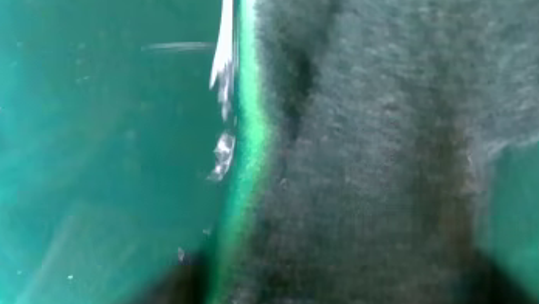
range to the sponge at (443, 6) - 0.085 m
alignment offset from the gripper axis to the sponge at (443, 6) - right by 0.018 m, up by 0.049 m
